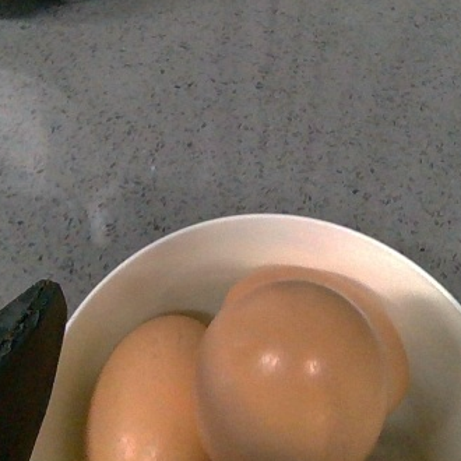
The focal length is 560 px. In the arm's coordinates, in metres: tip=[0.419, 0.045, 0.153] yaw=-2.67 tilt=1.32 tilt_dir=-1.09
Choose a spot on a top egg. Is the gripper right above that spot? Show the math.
Top egg: at (277, 403)
Going straight down, the gripper lands at: (279, 317)
Error right in the image ~ -0.001 m
Error up in the image ~ -0.013 m
Image right, in the arm's axes = (cos(yaw), sin(yaw)) = (cos(-2.67), sin(-2.67)) = (-0.891, -0.454)
Image up, in the arm's axes = (-sin(yaw), cos(yaw)) = (0.454, -0.891)
Move = error right * image right + error up * image up = -0.001 * (-0.891, -0.454) + (-0.013) * (0.454, -0.891) = (-0.005, 0.012) m
New position = tip + move = (0.419, 0.045) + (-0.005, 0.012) = (0.414, 0.057) m
Length of the move = sqrt((-0.005)**2 + 0.012**2) = 0.013 m
Lined up (within 0.02 m)? 0.013 < 0.02, so yes
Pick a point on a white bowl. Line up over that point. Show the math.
White bowl: at (194, 256)
Going straight down, the gripper lands at: (279, 317)
Error right in the image ~ -0.022 m
Error up in the image ~ 0.045 m
Image right, in the arm's axes = (cos(yaw), sin(yaw)) = (cos(-2.67), sin(-2.67)) = (-0.891, -0.454)
Image up, in the arm's axes = (-sin(yaw), cos(yaw)) = (0.454, -0.891)
Move = error right * image right + error up * image up = -0.022 * (-0.891, -0.454) + 0.045 * (0.454, -0.891) = (0.040, -0.030) m
New position = tip + move = (0.419, 0.045) + (0.040, -0.030) = (0.459, 0.015) m
Length of the move = sqrt(0.040**2 + (-0.030)**2) = 0.050 m
Lined up before the move (within 0.02 m)? 0.050 >= 0.02, so no
